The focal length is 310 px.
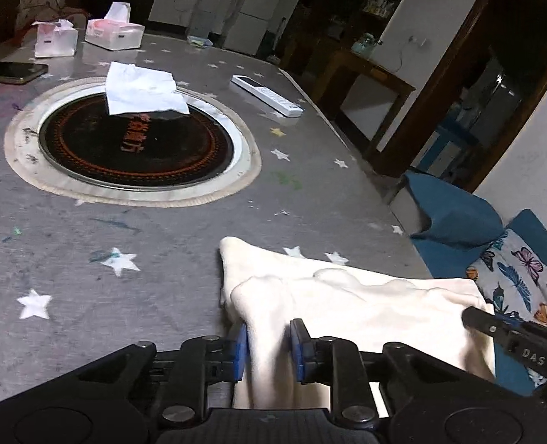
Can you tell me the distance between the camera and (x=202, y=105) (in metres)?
0.441

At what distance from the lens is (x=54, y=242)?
179mm

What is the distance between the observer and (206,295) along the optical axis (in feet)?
0.666

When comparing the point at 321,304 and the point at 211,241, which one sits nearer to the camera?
the point at 321,304

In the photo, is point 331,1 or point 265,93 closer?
point 265,93

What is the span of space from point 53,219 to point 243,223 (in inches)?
6.39

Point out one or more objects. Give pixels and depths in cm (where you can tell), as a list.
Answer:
- white remote control [267, 95]: 54.2 cm
- star-printed grey table cover [59, 249]: 17.7 cm
- round black induction hob [134, 146]: 30.4 cm
- white folded cloth [142, 90]: 40.0 cm
- cream-white garment [371, 307]: 21.1 cm
- dark phone [7, 72]

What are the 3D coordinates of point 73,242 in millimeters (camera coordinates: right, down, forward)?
(-142, 11, 186)

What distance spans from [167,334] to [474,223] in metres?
1.324

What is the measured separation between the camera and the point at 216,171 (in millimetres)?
323

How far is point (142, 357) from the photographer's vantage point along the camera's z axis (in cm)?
8.2

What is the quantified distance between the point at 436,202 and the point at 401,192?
15.3 cm

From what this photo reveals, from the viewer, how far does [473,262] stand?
1146mm

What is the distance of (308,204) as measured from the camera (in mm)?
340

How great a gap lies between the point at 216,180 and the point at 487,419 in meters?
0.295

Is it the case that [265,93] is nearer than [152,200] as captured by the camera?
No

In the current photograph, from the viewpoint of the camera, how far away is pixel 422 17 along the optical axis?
6.471 ft

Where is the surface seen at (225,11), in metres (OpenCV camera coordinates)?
(-0.665, -3.058, 3.660)
